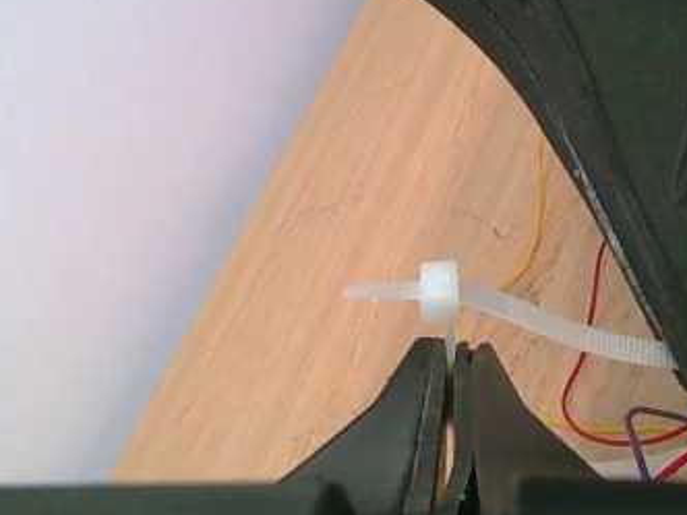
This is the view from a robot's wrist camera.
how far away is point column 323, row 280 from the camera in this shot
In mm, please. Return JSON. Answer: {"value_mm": 528}
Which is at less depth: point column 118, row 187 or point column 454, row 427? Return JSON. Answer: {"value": "point column 454, row 427"}
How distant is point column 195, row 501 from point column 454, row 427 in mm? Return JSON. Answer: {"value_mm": 68}
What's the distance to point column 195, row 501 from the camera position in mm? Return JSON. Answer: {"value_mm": 35}
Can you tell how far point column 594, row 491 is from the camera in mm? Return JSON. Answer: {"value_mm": 33}
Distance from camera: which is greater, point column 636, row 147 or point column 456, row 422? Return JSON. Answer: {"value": "point column 636, row 147"}
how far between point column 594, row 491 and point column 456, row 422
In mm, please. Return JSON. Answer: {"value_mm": 68}
